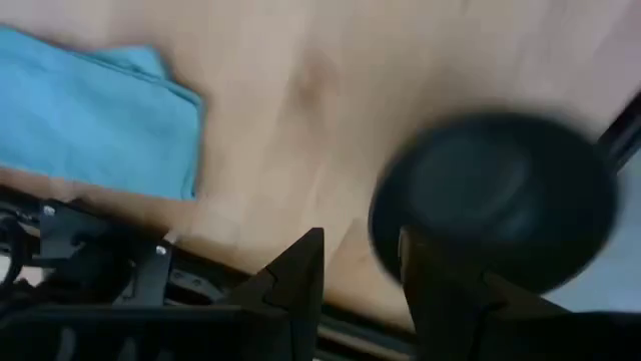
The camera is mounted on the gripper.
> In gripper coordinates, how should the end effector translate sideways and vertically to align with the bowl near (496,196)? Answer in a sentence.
To line the gripper up with the bowl near (496,196) in its own frame, it should move 13.6 cm to the right and 4.8 cm down.
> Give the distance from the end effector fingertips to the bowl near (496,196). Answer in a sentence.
From the fingertips, the distance to the bowl near (496,196) comes to 21.4 cm.
